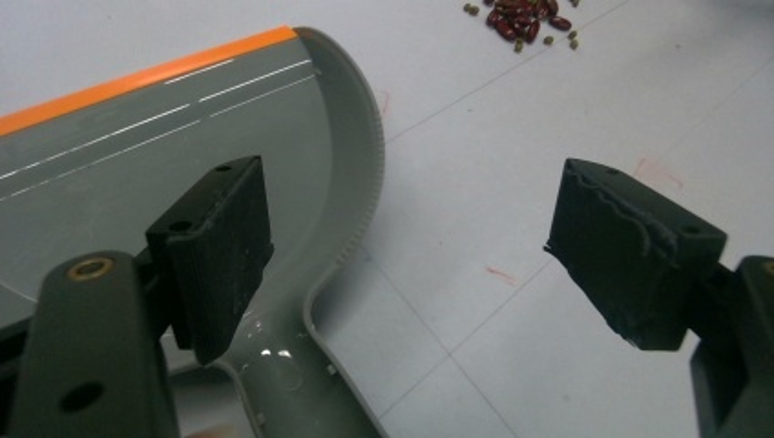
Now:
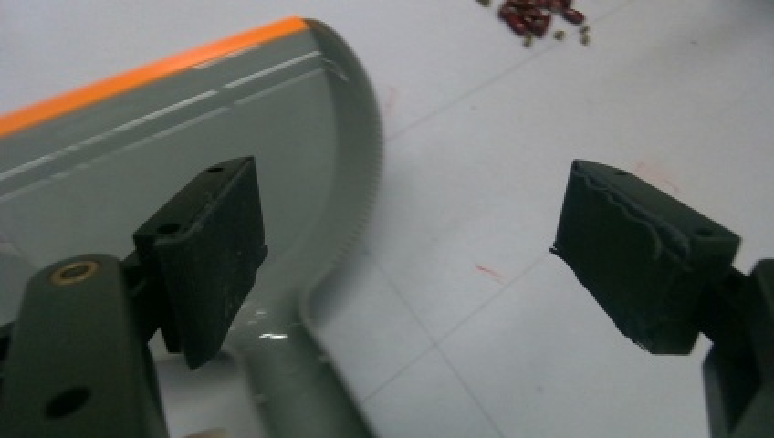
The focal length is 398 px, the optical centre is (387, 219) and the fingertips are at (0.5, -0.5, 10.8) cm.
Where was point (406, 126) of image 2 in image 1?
[403, 129]
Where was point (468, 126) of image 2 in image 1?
[466, 128]
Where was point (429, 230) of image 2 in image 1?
[434, 233]
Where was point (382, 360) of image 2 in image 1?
[393, 374]
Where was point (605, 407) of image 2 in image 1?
[637, 416]
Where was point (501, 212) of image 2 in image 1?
[506, 213]
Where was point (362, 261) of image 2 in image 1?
[365, 268]
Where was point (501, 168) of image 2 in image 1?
[502, 169]
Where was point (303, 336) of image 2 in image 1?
[308, 347]
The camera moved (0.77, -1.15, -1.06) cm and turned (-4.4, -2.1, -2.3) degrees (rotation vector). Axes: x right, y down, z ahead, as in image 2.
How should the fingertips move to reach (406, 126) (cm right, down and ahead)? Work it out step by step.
Same point in image 1: (403, 129)
Lens distortion: small
Corrected for the turn = (403, 129) rotated by (4.4, 2.1, 2.3) degrees = (422, 97)
Disparity in y = 97 − 126 = -29 px
Pixels from centre = 97 − 219 = -122 px
Depth = (focal length × move down − pixels from centre × move ahead) ÷ disparity = (398 × (-1.15) − (-122) × (-1.06)) ÷ (-29) = (-457.7 − 129.32) ÷ (-29) = -587.02 ÷ (-29) = 20.2 cm
Right of the camera = (x − centre x) × depth ÷ focal length = (406 − 387) × 20.2 ÷ 398 = 1.0 cm
Down from the camera = (y − centre y) × depth ÷ focal length = (126 − 219) × 20.2 ÷ 398 = -4.7 cm
Offset = (right, down, depth) − fingertips = (1.0, -4.7, 20.2) − (0.5, -0.5, 10.8) = (0.5, -4.2, 9.4) cm
Between the fingers? no
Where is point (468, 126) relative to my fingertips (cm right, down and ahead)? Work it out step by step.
Same point in image 1: (466, 128)
Lens distortion: small
Corrected for the turn = (466, 128) rotated by (4.4, 2.1, 2.3) degrees = (487, 98)
Disparity in y = 98 − 126 = -28 px
Pixels from centre = 98 − 219 = -121 px
Depth = (focal length × move down − pixels from centre × move ahead) ÷ disparity = (398 × (-1.15) − (-121) × (-1.06)) ÷ (-28) = (-457.7 − 128.26) ÷ (-28) = -585.96 ÷ (-28) = 20.9 cm
Right of the camera = (x − centre x) × depth ÷ focal length = (468 − 387) × 20.9 ÷ 398 = 4.3 cm
Down from the camera = (y − centre y) × depth ÷ focal length = (126 − 219) × 20.9 ÷ 398 = -4.9 cm
Offset = (right, down, depth) − fingertips = (4.3, -4.9, 20.9) − (0.5, -0.5, 10.8) = (3.8, -4.4, 10.1) cm
Between the fingers? no
